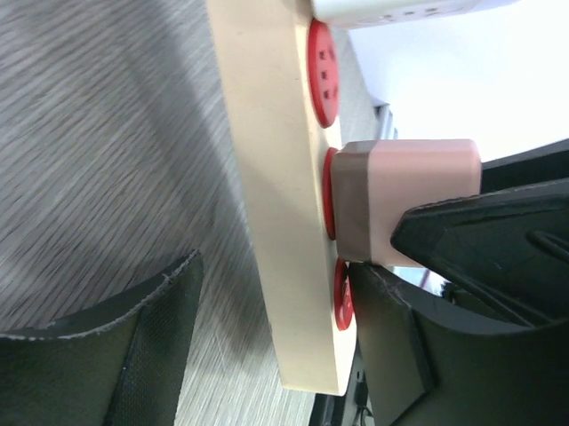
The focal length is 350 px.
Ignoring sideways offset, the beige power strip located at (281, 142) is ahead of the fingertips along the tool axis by 0.3 in.
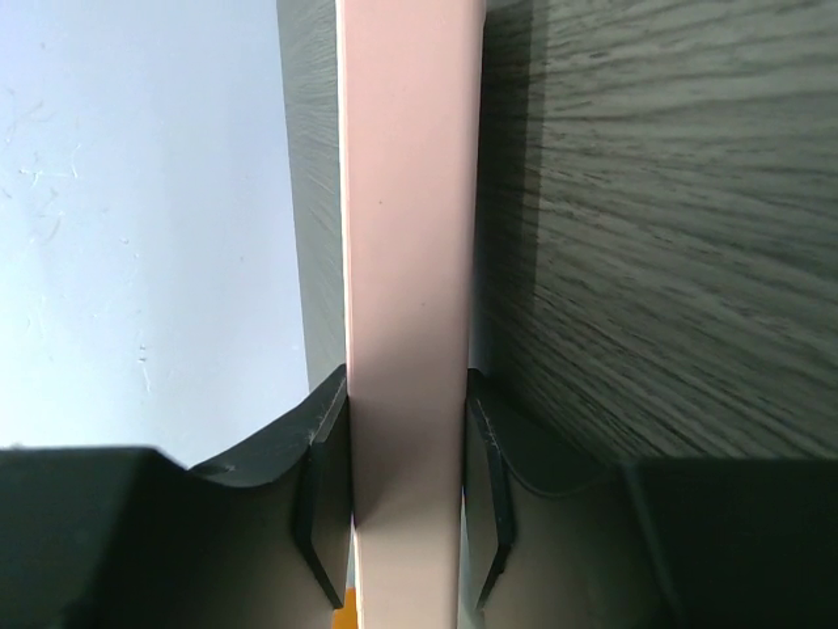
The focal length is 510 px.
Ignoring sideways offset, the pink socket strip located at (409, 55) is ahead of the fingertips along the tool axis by 0.6 in.
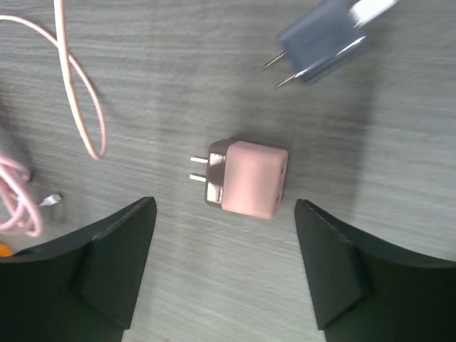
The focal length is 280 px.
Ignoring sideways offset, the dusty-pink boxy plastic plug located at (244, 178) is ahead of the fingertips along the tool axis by 0.7 in.
